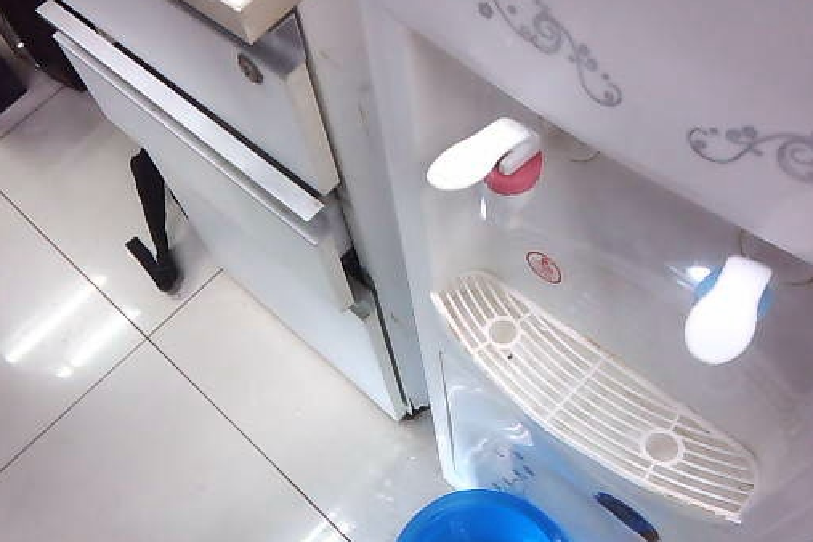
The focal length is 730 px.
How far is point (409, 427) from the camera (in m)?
1.121
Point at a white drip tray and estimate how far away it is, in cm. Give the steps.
Pixel: (586, 398)
Edge pixels: (435, 294), (743, 505)
Apparent size = sqrt((743 - 435)^2 + (505 - 294)^2) = 373 px
True size ≈ 22.5 cm
Distance from the camera = focal length * true size / apparent size = 730 * 22.5 / 373 = 44.0 cm
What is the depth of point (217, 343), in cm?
126.0
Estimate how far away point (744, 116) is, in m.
0.208
